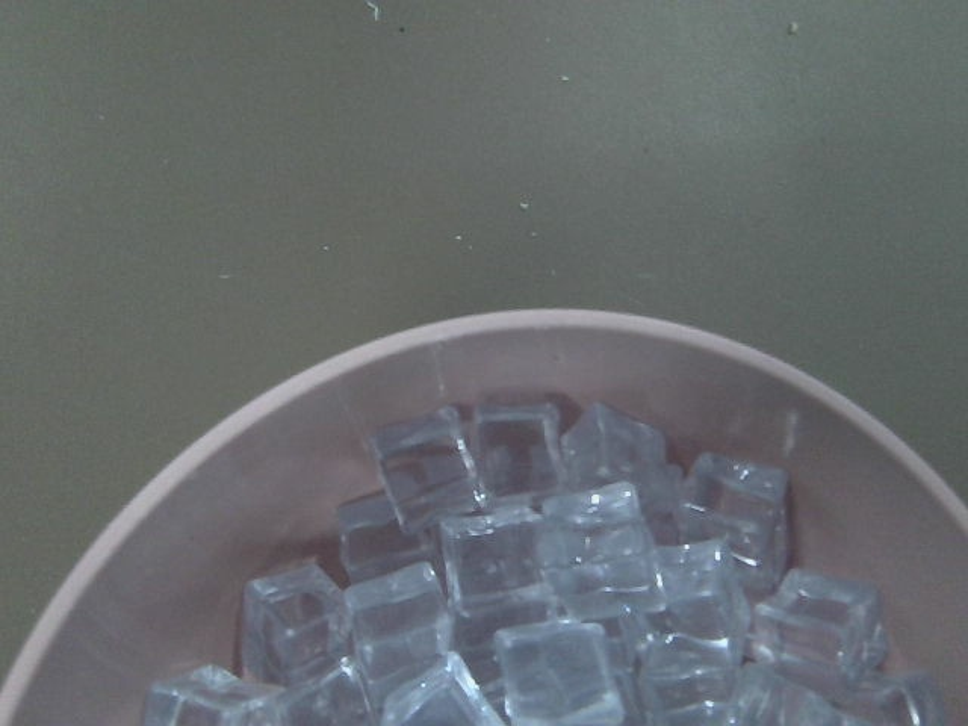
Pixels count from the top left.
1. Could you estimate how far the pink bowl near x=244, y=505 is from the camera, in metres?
0.146 m.
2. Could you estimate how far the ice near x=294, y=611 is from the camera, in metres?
0.168 m.
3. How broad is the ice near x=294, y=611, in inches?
1.0 in.
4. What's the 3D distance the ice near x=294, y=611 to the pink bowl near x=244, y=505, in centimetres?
3.7 cm.
